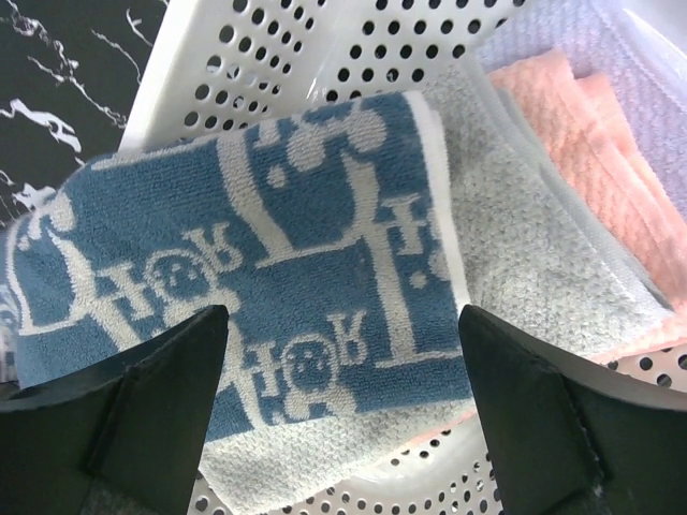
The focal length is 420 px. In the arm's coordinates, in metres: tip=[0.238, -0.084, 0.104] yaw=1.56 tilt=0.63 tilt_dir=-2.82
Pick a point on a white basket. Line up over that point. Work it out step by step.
White basket: pixel (234, 63)
Going straight down, the gripper lands at: (347, 309)
Error right in the image ≈ -0.053 m
Error up in the image ≈ 0.091 m
Image right, in the arm's axes = (cos(yaw), sin(yaw)) = (cos(1.56), sin(1.56)) = (0.011, 1.000)
Image up, in the arm's axes = (-sin(yaw), cos(yaw)) = (-1.000, 0.011)
Move = error right × image right + error up × image up = -0.053 × (0.011, 1.000) + 0.091 × (-1.000, 0.011) = (-0.092, -0.052) m
Target = tip + move = (0.238, -0.084) + (-0.092, -0.052) = (0.146, -0.136) m
Distance to move = √((-0.092)² + (-0.052)²) = 0.106 m
Lined up before moving (within 0.02 m)? 0.106 ≥ 0.02, so no
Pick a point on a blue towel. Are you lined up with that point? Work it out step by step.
Blue towel: pixel (306, 222)
Going straight down, the gripper lands at: (347, 309)
Error right in the image ≈ -0.010 m
Error up in the image ≈ 0.034 m
Image right, in the arm's axes = (cos(yaw), sin(yaw)) = (cos(1.56), sin(1.56)) = (0.011, 1.000)
Image up, in the arm's axes = (-sin(yaw), cos(yaw)) = (-1.000, 0.011)
Move = error right × image right + error up × image up = -0.010 × (0.011, 1.000) + 0.034 × (-1.000, 0.011) = (-0.034, -0.010) m
Target = tip + move = (0.238, -0.084) + (-0.034, -0.010) = (0.204, -0.094) m
Distance to move = √((-0.034)² + (-0.010)²) = 0.035 m
Lined up (within 0.02 m)? 0.035 ≥ 0.02, so no
